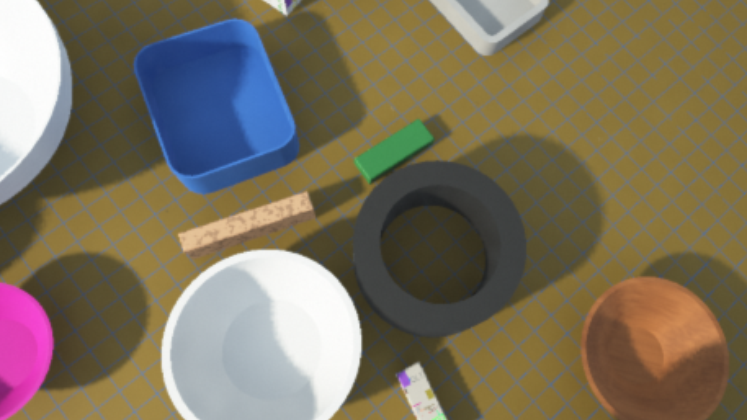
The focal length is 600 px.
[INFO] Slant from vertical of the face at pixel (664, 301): 44 deg
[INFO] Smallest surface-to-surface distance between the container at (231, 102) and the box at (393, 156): 4 centimetres
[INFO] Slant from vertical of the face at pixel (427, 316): 90 deg
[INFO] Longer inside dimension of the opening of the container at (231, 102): 10 centimetres
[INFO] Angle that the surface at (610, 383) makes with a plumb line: 44 deg
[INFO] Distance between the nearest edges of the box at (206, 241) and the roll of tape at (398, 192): 3 centimetres
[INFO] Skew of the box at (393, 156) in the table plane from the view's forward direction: 50 deg
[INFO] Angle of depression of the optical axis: 74 deg
